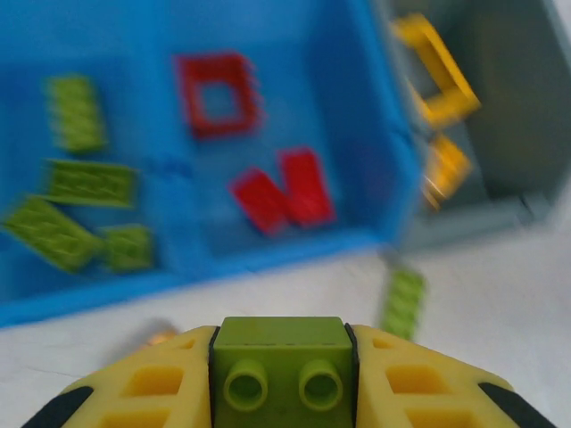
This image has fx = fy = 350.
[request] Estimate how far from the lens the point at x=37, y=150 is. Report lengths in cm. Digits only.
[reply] 29.2
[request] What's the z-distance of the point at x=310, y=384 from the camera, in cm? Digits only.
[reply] 7.4
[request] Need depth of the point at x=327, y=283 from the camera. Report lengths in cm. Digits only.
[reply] 31.2
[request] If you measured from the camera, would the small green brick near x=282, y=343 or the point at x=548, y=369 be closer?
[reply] small green brick near x=282, y=343
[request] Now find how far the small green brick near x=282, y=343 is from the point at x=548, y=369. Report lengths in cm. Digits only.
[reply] 37.9
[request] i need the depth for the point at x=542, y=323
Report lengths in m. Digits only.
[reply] 0.338
